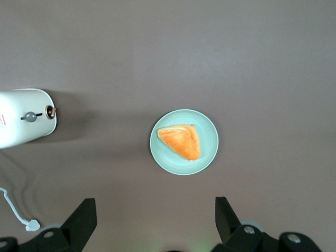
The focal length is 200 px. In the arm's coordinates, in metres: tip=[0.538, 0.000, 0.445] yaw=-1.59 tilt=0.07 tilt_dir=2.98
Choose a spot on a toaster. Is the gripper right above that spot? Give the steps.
Toaster: at (24, 119)
Where the gripper would land: (169, 114)
Error right in the picture ~ -0.323 m
Error up in the picture ~ 0.017 m (measured in the arm's xy plane; from this camera angle, the point appears below the landing spot)
Picture right, in the arm's axes = (cos(yaw), sin(yaw)) = (cos(-1.59), sin(-1.59)) = (-0.019, -1.000)
Picture up, in the arm's axes = (-sin(yaw), cos(yaw)) = (1.000, -0.019)
Move = error right * picture right + error up * picture up = -0.323 * (-0.019, -1.000) + 0.017 * (1.000, -0.019) = (0.023, 0.323) m
Target = tip + move = (0.538, 0.000) + (0.023, 0.323) = (0.561, 0.323) m
Length of the move = sqrt(0.023**2 + 0.323**2) = 0.324 m
Lined up (within 0.02 m)? 0.324 >= 0.02, so no
